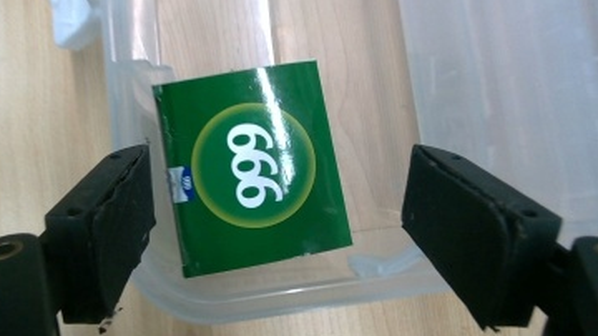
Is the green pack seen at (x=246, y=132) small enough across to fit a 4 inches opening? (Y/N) Y
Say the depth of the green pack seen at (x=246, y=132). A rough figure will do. 6 inches
